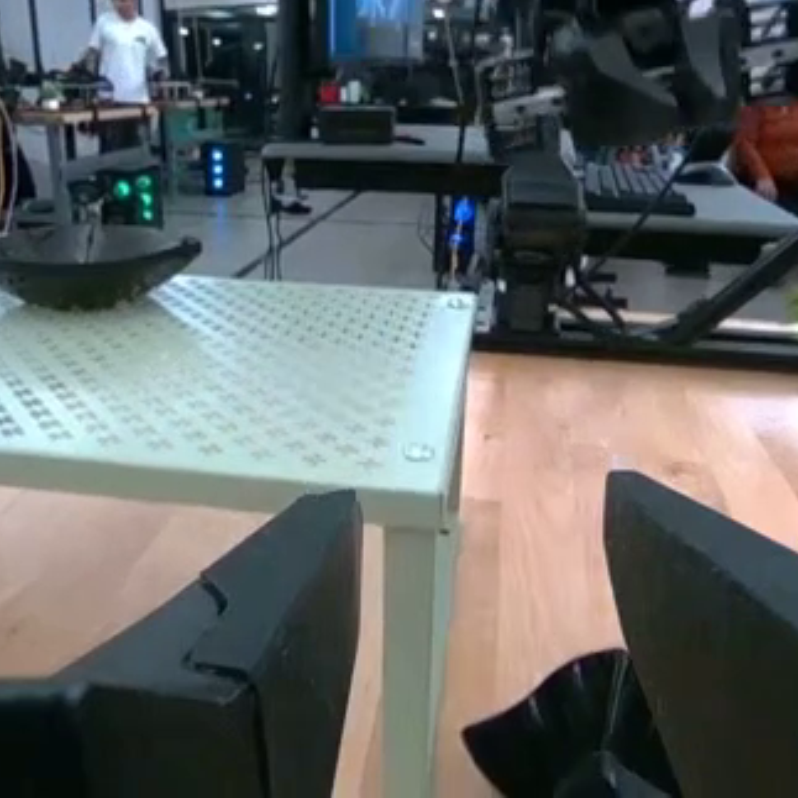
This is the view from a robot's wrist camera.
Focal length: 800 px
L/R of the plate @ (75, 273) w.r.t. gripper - Left.
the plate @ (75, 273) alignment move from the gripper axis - 15.7 centimetres to the left, then 2.9 centimetres down.
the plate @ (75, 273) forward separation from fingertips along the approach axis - 25.1 centimetres.
